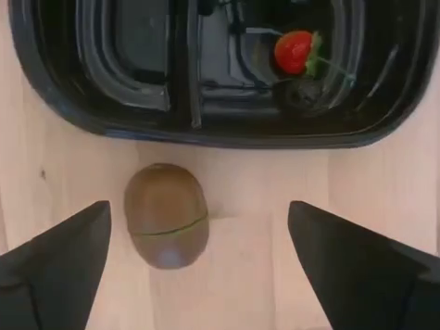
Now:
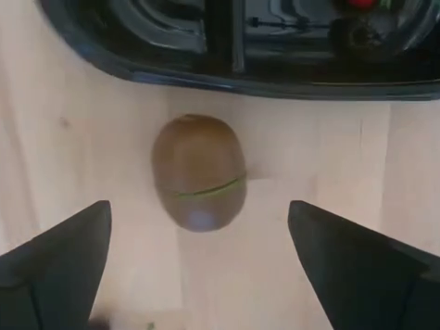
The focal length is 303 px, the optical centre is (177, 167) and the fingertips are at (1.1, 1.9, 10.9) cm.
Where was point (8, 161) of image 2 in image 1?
out of view
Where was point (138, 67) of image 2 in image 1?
[110, 124]
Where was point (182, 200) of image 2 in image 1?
[152, 240]
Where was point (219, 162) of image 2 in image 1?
[185, 204]
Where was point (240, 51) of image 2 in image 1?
[197, 110]
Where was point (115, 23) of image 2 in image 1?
[91, 86]
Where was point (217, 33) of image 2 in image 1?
[179, 94]
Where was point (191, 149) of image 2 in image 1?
[159, 193]
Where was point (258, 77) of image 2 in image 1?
[214, 131]
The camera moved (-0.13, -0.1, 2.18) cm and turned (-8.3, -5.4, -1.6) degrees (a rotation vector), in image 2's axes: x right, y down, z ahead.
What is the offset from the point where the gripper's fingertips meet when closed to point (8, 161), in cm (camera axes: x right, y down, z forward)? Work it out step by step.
In image 1: out of view, so can't triangulate
Estimated depth ≈ 19.0 cm
Right of the camera = (x - centre x) · depth / focal length = (8 - 177) · 19.0 / 303 = -10.6 cm
Down from the camera = (y - centre y) · depth / focal length = (161 - 167) · 19.0 / 303 = -0.4 cm
From the fingertips = (right, down, depth) - fingertips = (-10.6, -0.4, 19.0) - (1.1, 1.9, 10.9) = (-11.7, -2.3, 8.1) cm
If I closed now, would that point be between the fingertips? no
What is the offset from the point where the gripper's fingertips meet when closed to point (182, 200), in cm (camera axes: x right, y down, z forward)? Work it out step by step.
In image 1: (152, 240)
Lens distortion: small
Without the rotation = (152, 240) rotated by (8.3, 5.4, 1.6) degrees = (180, 194)
Shift in y = 194 - 200 = -6 px, too small to triangulate
Estimated depth ≈ 16.6 cm
Right of the camera = (x - centre x) · depth / focal length = (182 - 177) · 16.6 / 303 = 0.3 cm
Down from the camera = (y - centre y) · depth / focal length = (200 - 167) · 16.6 / 303 = 1.8 cm
From the fingertips = (right, down, depth) - fingertips = (0.3, 1.8, 16.6) - (1.1, 1.9, 10.9) = (-0.8, -0.1, 5.7) cm
If I closed now, would that point be between the fingertips? no
